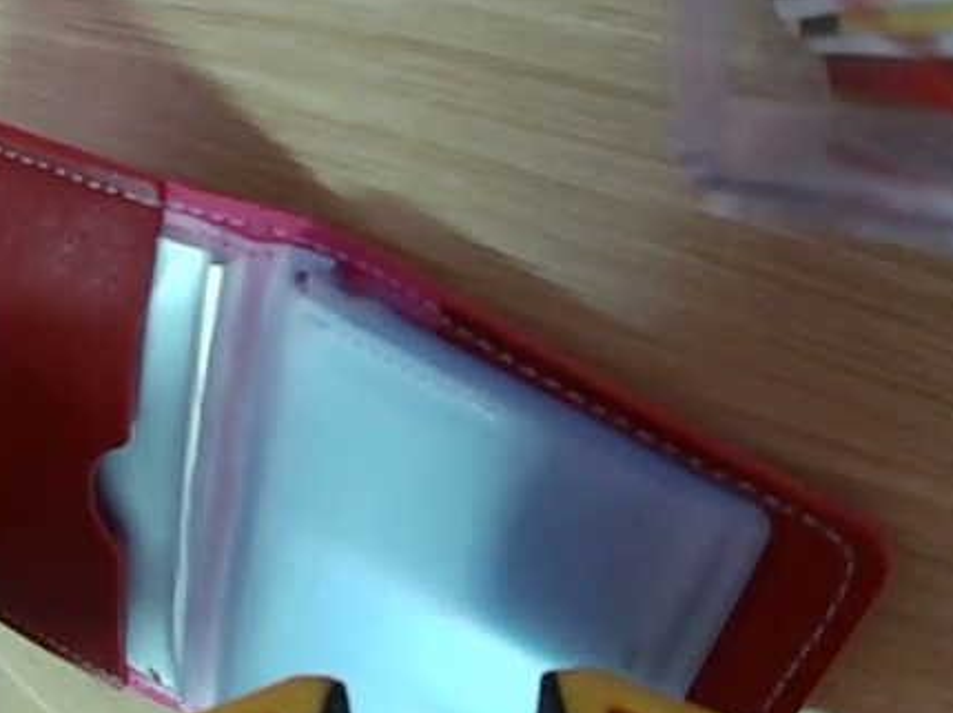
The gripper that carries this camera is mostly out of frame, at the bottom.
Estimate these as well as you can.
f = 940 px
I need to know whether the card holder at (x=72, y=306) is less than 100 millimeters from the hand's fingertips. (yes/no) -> yes
